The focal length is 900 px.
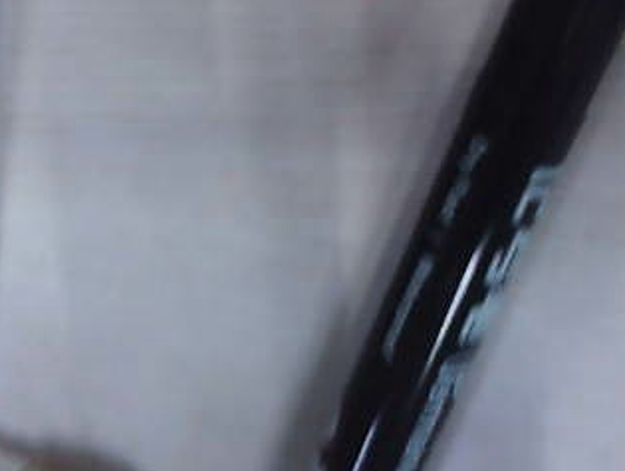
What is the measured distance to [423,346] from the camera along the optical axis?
134 mm

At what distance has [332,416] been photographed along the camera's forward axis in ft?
0.543

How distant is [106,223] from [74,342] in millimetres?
29

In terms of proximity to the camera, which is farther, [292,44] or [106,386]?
[106,386]

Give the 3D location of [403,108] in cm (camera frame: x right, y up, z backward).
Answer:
(1.4, 2.0, -14.1)

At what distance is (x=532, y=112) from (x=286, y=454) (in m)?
0.086

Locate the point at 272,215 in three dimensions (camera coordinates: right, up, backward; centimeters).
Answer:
(-0.7, 0.4, -15.9)

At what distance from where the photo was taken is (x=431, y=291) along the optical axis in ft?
0.428

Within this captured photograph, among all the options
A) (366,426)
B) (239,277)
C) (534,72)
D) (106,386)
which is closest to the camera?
(534,72)

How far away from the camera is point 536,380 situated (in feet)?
0.473

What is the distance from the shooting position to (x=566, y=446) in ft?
0.476

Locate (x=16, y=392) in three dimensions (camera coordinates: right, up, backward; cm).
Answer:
(-6.3, -3.3, -20.5)

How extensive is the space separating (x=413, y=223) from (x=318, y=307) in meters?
0.025

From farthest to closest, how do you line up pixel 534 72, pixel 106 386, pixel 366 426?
pixel 106 386 > pixel 366 426 > pixel 534 72

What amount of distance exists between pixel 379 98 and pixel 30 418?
0.112m

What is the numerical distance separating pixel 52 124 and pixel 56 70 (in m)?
0.011

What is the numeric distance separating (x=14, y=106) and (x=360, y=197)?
76mm

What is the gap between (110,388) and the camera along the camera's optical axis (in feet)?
0.626

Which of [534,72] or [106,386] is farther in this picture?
[106,386]

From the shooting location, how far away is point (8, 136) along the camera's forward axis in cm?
18.4

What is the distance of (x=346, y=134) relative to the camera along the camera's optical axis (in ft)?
0.483

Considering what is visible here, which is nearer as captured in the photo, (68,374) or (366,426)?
(366,426)

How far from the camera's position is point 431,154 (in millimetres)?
141
